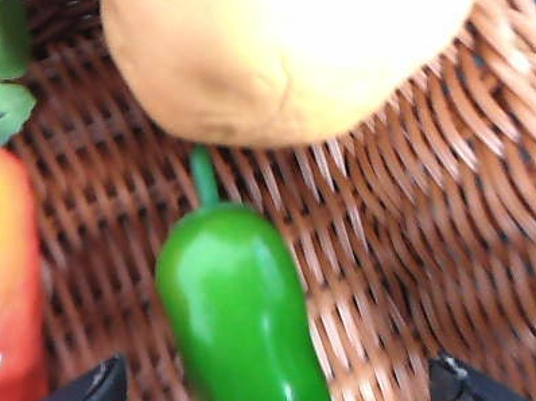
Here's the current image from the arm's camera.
In gripper coordinates, how is the wicker basket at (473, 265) offset from the fingertips?
right: 4.7 cm / up: 1.7 cm / forward: 2.2 cm
Which sits nearest the claw tips: the tan potato or the glossy green pepper?
the glossy green pepper
